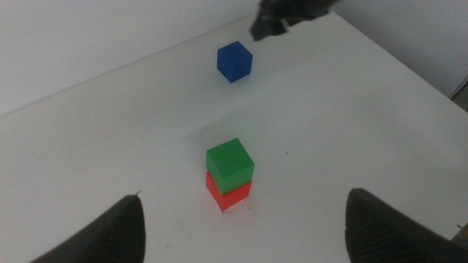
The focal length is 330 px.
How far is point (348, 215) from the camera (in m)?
0.115
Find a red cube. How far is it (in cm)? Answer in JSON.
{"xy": [231, 198], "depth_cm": 48.8}
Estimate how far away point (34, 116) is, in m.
0.603
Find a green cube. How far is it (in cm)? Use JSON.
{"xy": [230, 162], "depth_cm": 43.8}
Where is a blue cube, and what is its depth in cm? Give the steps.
Pixel: (234, 61)
Opposite edges: (226, 45), (242, 77)
Size in pixels = √((242 − 226)² + (77 − 45)²) = 36 px
Physical size ≈ 6.8 cm
Distance = focal length × physical size ÷ size in pixels = 330 × 6.8 ÷ 36 = 62.3 cm
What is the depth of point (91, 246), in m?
0.082
